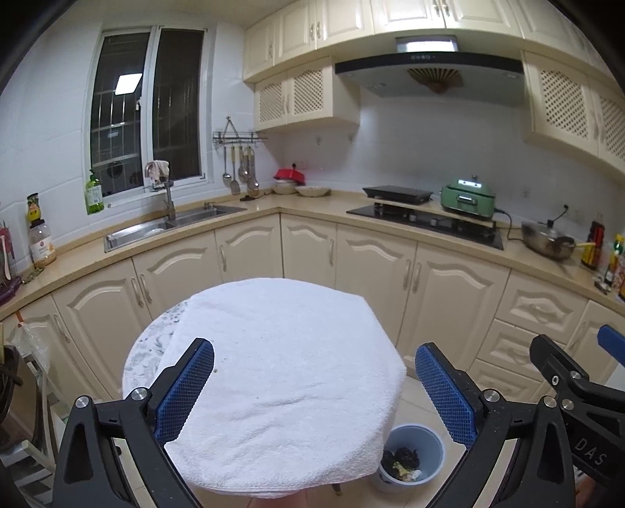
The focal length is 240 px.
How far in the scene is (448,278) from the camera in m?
0.945

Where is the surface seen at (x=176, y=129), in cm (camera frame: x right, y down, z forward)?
(-100.3, -105.2, 133.4)

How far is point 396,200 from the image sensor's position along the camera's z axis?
43.96 inches

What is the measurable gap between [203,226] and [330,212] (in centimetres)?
64.8

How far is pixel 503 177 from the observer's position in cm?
100.6

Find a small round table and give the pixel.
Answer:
(146, 347)

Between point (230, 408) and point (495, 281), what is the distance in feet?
3.391

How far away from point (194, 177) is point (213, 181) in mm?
155

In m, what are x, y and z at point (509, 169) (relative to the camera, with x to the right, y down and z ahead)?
(1.134, -0.605, 0.962)

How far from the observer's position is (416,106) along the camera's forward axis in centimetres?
118.9

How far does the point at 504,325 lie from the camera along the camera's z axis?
0.810 meters

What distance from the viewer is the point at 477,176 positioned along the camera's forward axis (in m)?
1.118

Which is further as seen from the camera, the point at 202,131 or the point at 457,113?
the point at 202,131

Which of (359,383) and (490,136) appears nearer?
(359,383)

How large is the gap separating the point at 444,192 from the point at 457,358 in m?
0.802

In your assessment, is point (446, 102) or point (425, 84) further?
point (446, 102)

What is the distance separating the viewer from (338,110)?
132.1 centimetres

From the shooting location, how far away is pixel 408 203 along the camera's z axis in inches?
42.53
